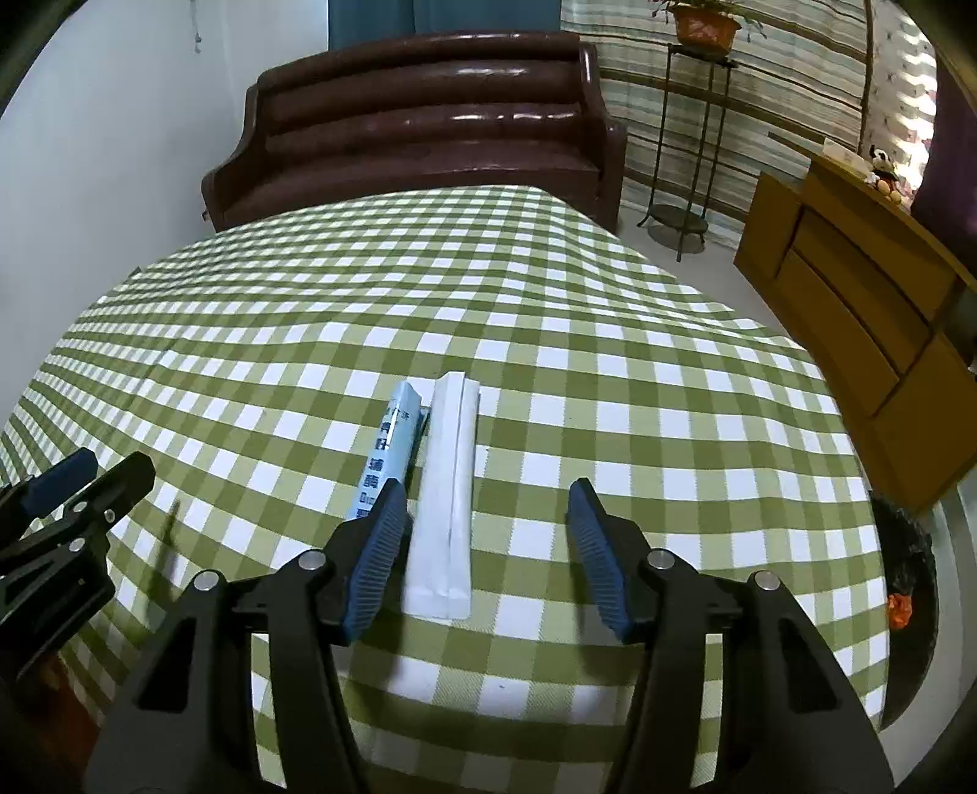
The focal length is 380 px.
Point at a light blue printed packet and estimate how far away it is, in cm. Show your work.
Location: (387, 452)
Endpoints: (372, 447), (413, 462)
Span in the image = √((413 − 372)² + (462 − 447)²) = 44 px
Physical span ≈ 1.6 cm
Depth = focal length × physical span ÷ span in the image = 380 × 1.6 ÷ 44 = 13.8 cm
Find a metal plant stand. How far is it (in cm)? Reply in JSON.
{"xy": [679, 218], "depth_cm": 135.6}
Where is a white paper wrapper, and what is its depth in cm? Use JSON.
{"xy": [442, 488], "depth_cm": 13.0}
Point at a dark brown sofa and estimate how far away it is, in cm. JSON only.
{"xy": [415, 123], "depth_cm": 139.2}
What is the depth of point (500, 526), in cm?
12.7
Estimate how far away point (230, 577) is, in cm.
11.1
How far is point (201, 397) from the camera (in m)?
0.173
